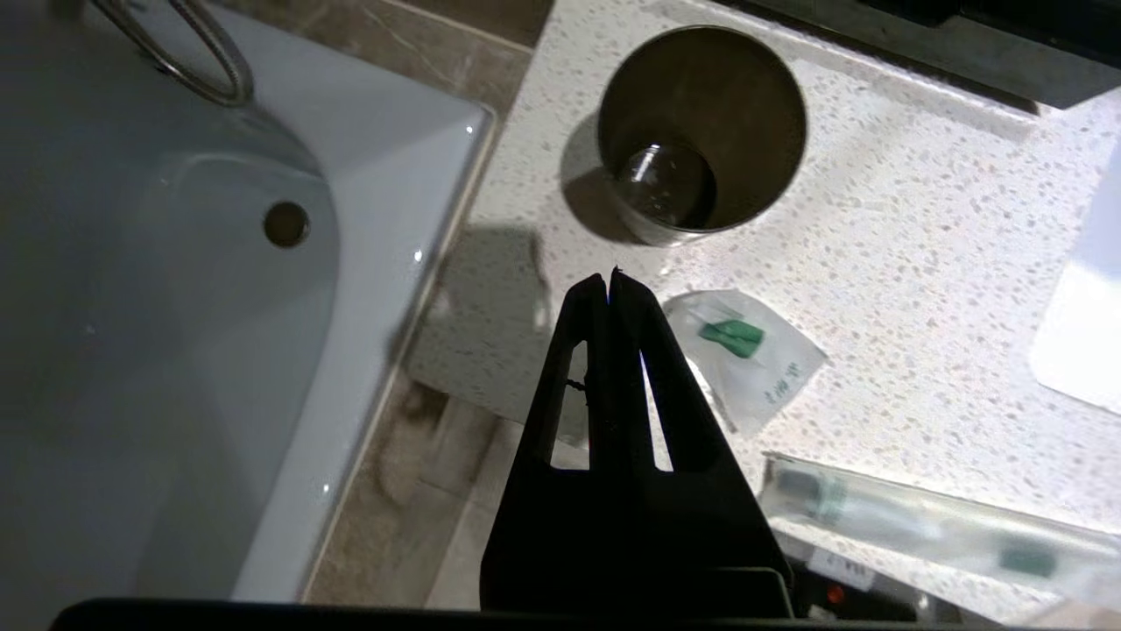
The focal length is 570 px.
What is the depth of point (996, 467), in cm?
31.0
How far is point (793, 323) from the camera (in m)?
0.316
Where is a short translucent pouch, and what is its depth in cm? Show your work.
Location: (754, 356)
Edge pixels: (680, 294), (789, 403)
Span in pixels = sqrt((789 - 680)^2 + (403 - 294)^2) = 154 px
True span: about 8.3 cm
Distance = focal length * true span / span in pixels = 570 * 8.3 / 154 = 30.7 cm
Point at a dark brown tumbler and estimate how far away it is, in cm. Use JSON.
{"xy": [701, 131], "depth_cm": 29.0}
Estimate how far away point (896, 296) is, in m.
0.313
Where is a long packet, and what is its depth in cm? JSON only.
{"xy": [928, 527], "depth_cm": 30.2}
